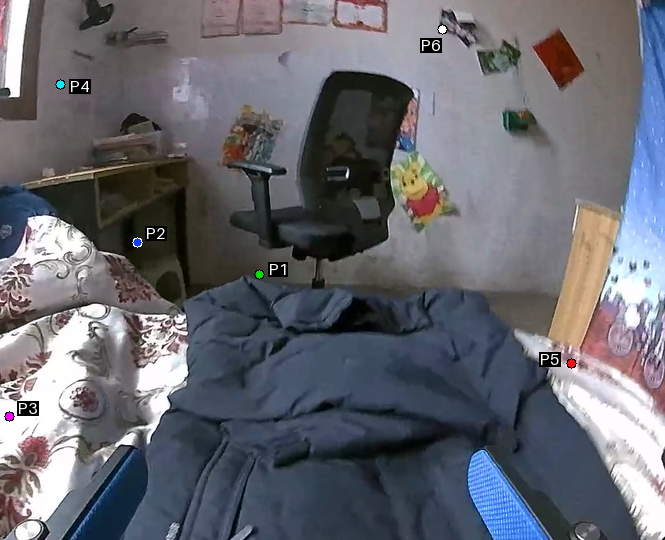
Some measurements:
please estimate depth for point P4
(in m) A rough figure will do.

1.0 metres

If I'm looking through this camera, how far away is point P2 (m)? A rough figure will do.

1.9 metres

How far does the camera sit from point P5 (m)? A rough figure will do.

0.5 metres

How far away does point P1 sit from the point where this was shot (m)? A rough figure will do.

2.0 metres

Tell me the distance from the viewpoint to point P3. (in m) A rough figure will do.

0.3 metres

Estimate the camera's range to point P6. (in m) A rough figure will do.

1.7 metres

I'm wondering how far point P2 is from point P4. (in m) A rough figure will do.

1.0 metres

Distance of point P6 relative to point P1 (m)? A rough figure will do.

1.7 metres

